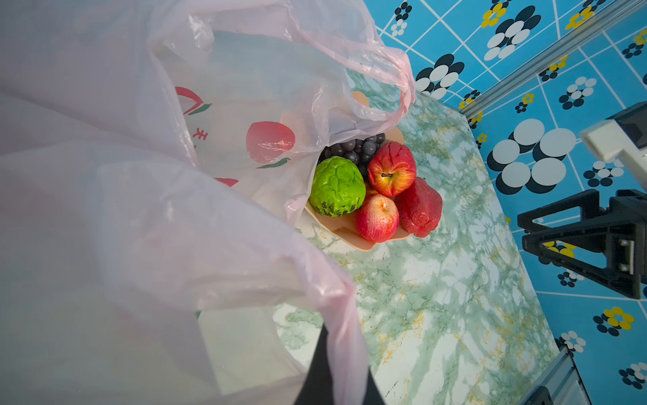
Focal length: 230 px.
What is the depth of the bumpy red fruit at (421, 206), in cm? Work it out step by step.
True size ≈ 7.2 cm
Opposite edges: (401, 226), (437, 192)
Size in the image = √((437 − 401)² + (226 − 192)²) = 50 px
Depth = focal length × true size / size in the image = 230 × 7.2 / 50 = 33.1 cm
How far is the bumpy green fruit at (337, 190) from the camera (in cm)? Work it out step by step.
True size ≈ 6.9 cm
Opposite edges: (332, 216), (345, 158)
Size in the image = √((345 − 332)² + (216 − 158)²) = 59 px
Depth = focal length × true size / size in the image = 230 × 6.9 / 59 = 26.9 cm
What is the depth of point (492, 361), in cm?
43.5
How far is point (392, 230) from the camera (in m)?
0.29
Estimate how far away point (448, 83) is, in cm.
72.9
